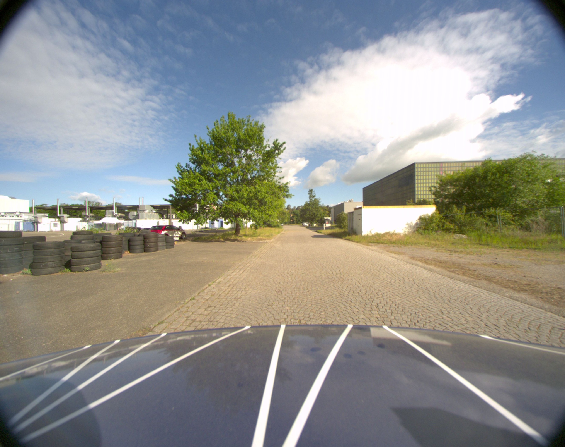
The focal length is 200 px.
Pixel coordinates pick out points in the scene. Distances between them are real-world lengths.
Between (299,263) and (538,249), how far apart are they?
11625 mm

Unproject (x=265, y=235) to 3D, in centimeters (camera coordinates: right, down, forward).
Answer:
(-192, 107, 2113)

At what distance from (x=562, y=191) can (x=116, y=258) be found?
93.9 ft

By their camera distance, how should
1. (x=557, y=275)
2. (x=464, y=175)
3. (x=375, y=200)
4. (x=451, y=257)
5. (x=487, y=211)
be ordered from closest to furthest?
(x=557, y=275), (x=451, y=257), (x=487, y=211), (x=464, y=175), (x=375, y=200)

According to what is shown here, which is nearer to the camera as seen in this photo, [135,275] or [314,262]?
[135,275]

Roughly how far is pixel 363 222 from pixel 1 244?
740 inches

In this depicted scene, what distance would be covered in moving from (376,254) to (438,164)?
2994 cm

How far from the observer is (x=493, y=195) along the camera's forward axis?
15590 millimetres

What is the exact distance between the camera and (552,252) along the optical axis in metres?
8.77

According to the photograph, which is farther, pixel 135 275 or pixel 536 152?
pixel 536 152

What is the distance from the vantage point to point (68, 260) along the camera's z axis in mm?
5916

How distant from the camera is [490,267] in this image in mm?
6686

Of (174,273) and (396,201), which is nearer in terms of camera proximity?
(174,273)

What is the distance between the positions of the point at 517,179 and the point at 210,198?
76.8 ft

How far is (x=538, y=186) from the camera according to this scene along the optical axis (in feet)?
51.0

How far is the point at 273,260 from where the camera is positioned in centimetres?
885

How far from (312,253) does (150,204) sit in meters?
59.1

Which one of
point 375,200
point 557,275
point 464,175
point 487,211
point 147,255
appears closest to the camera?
point 557,275

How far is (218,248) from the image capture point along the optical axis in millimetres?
12894

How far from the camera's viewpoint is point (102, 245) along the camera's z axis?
8.15 metres

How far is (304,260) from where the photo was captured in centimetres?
861

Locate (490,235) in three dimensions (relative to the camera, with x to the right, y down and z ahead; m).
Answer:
(13.57, 0.64, 12.99)

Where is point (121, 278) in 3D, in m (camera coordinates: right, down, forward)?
(-4.74, 1.54, 5.80)
